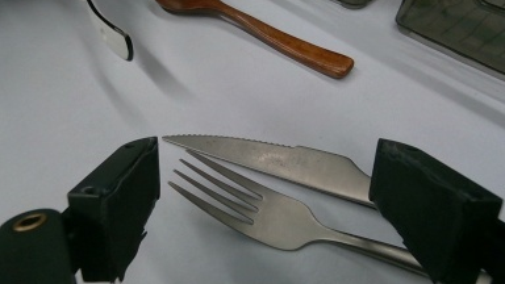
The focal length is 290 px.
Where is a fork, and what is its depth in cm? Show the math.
Pixel: (280, 222)
Edges: (287, 250), (307, 208)
Size in pixels = √((307 - 287)² + (250 - 208)²) = 47 px
Real size ≈ 1.9 cm
Depth = focal length · real size / size in pixels = 290 · 1.9 / 47 = 11.7 cm
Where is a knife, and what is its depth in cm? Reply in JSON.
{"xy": [324, 171], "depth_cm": 13.2}
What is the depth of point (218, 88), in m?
0.173
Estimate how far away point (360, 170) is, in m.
0.131
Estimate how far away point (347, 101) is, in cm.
15.5
